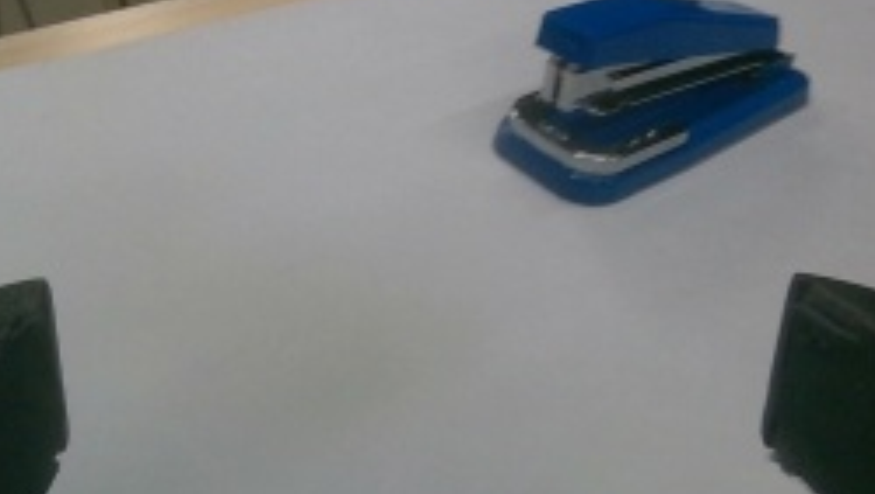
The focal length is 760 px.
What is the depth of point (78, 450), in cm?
19.3
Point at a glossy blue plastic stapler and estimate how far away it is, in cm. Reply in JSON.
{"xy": [673, 75], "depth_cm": 27.9}
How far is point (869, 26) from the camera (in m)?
0.366
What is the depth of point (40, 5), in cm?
136.4
